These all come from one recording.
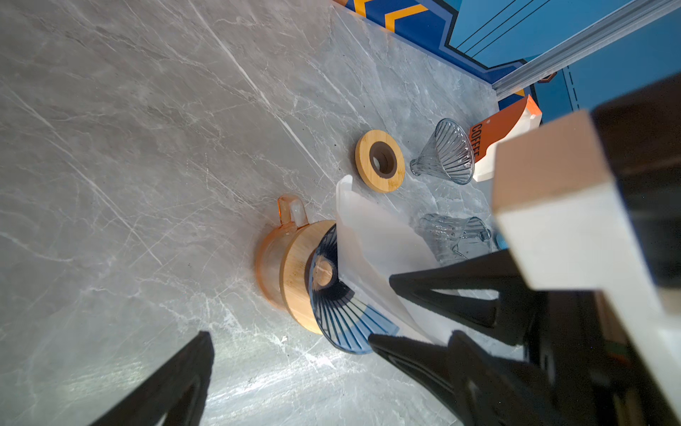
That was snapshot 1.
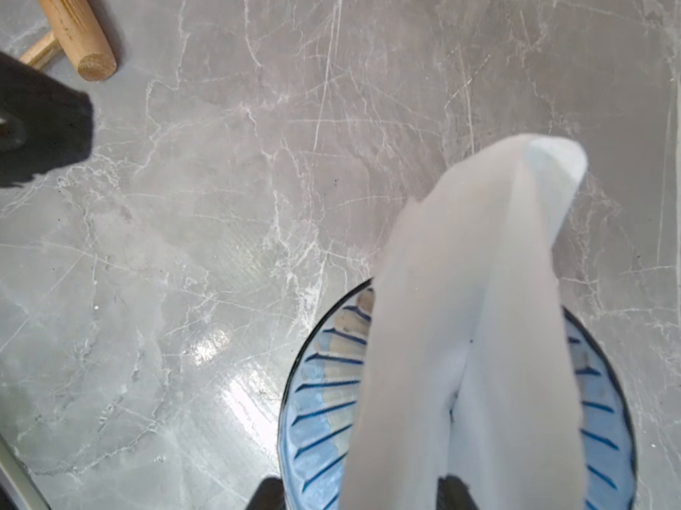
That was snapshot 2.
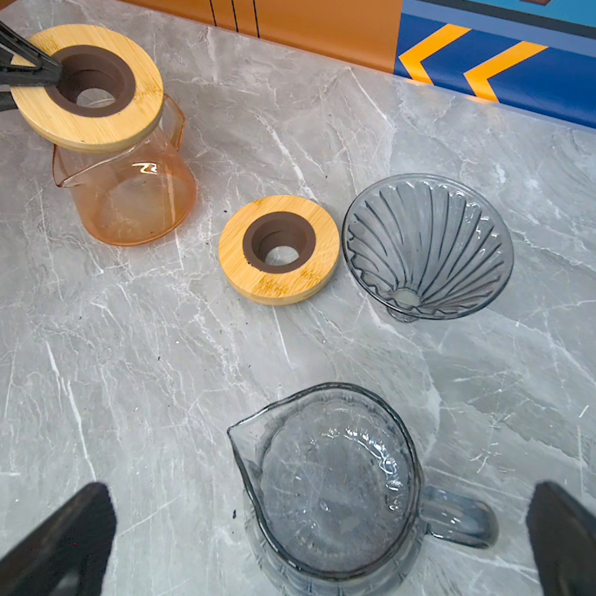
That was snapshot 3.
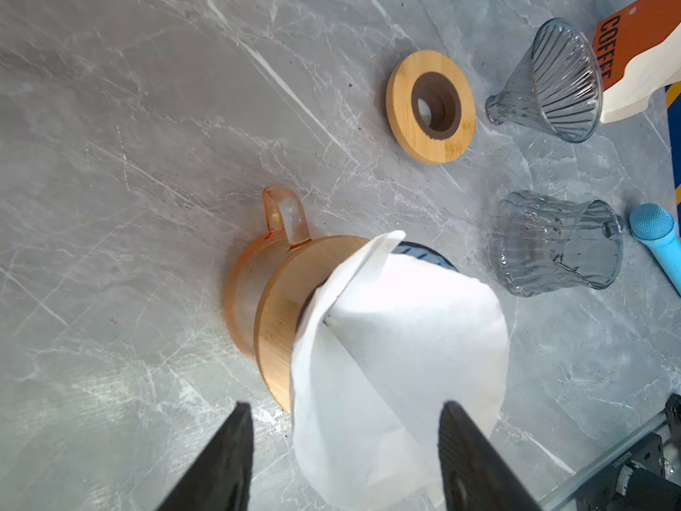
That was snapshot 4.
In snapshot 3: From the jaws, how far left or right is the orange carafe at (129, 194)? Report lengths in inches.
left: 7 inches

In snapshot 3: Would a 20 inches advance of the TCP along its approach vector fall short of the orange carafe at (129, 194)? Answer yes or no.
no

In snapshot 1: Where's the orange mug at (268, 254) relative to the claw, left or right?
left

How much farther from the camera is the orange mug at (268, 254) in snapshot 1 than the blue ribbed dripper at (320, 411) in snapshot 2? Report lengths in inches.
6 inches

